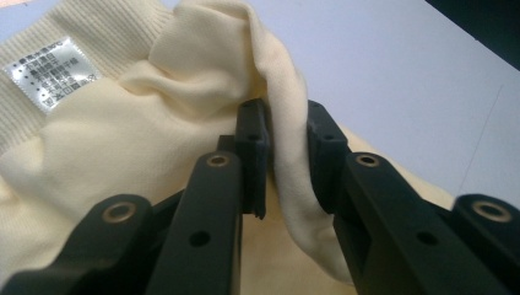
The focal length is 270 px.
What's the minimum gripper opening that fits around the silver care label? approx. 3.4 cm
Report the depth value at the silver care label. approx. 13.6 cm
